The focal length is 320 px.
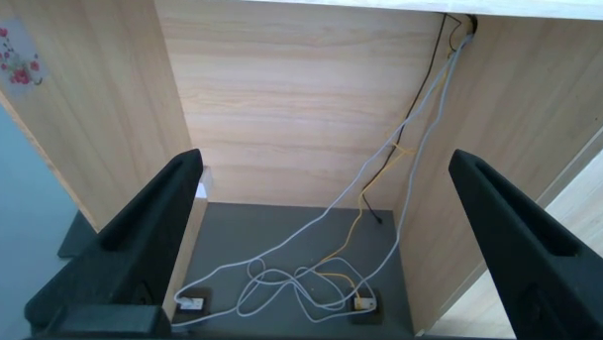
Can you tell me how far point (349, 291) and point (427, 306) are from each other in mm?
248

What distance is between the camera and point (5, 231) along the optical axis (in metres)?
1.25

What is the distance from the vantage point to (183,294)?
106.3 centimetres

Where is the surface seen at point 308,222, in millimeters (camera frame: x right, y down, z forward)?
(28, 198, 1236)

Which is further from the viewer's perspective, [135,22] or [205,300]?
[205,300]

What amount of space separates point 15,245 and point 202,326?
764 millimetres

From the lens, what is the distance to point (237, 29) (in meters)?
0.82

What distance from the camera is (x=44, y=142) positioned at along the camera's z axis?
477mm

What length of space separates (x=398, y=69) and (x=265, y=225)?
0.70 metres

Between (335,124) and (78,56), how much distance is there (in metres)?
0.66

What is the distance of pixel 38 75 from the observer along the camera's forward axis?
1.528ft

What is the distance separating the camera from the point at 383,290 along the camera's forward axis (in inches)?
42.77

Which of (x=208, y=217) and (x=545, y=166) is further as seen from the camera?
(x=208, y=217)

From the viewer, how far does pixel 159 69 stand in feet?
2.73

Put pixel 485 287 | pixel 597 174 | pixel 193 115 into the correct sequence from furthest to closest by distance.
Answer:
pixel 193 115 > pixel 485 287 > pixel 597 174

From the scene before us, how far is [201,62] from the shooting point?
89.0 cm

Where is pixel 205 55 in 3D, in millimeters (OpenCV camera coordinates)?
(-247, -295, 873)

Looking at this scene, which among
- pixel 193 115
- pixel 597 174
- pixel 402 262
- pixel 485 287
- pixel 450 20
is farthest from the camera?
pixel 402 262

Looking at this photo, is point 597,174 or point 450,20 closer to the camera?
point 597,174

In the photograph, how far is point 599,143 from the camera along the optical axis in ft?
1.43

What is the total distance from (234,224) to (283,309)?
1.167 ft

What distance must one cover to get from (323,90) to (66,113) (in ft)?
1.98

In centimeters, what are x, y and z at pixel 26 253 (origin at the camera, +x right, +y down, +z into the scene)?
(-95.8, 29.0, 118.4)
